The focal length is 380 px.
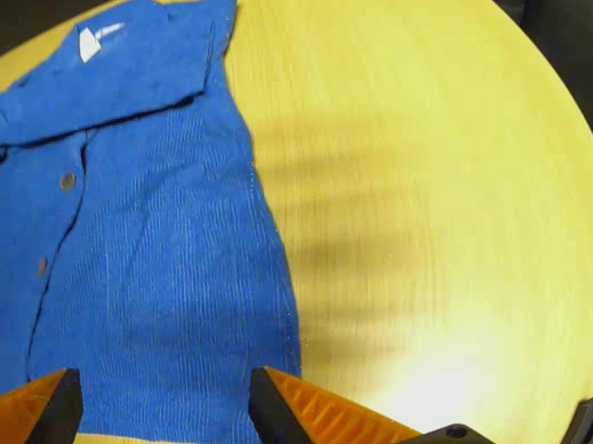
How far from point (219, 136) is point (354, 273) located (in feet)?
0.592

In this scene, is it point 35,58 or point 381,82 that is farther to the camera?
point 35,58

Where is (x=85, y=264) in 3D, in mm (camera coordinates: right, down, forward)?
(-199, 47, 302)

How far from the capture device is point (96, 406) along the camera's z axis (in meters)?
0.247

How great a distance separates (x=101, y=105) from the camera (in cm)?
38.5

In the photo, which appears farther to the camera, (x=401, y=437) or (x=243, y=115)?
(x=243, y=115)

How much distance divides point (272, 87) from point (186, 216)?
0.589ft

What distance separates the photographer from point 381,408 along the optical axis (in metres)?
0.238

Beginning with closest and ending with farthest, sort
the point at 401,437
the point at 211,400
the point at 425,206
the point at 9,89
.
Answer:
1. the point at 401,437
2. the point at 211,400
3. the point at 425,206
4. the point at 9,89

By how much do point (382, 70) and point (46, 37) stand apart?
65.1 cm

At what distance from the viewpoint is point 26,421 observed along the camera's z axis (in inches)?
2.95

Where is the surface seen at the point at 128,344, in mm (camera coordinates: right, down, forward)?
(-134, 120, 268)

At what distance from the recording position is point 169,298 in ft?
0.914

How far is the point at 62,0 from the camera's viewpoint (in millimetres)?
465

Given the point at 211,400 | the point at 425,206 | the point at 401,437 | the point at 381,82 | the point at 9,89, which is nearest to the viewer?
the point at 401,437

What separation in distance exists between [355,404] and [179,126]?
0.323m

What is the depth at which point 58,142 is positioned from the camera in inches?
15.06

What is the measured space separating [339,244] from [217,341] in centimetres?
12.6

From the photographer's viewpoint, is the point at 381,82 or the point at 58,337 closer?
the point at 58,337

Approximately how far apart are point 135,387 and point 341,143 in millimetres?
295

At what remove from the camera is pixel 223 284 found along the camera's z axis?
0.278 meters

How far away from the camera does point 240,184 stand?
0.305 meters

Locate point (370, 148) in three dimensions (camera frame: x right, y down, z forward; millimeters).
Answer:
(69, -70, 314)
